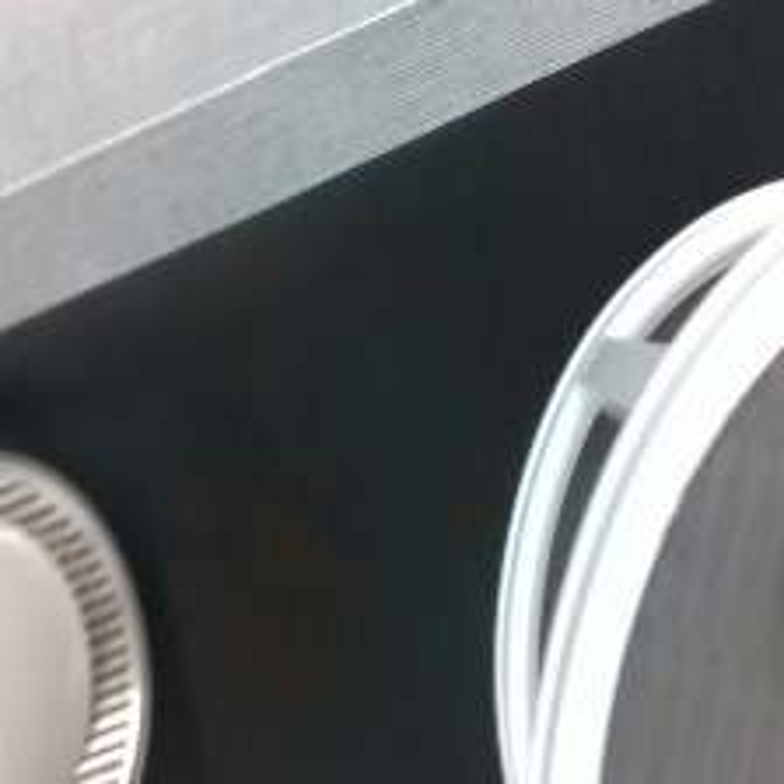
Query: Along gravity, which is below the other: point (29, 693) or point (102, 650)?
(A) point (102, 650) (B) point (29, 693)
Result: A
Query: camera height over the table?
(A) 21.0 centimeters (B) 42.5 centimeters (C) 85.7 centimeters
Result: B
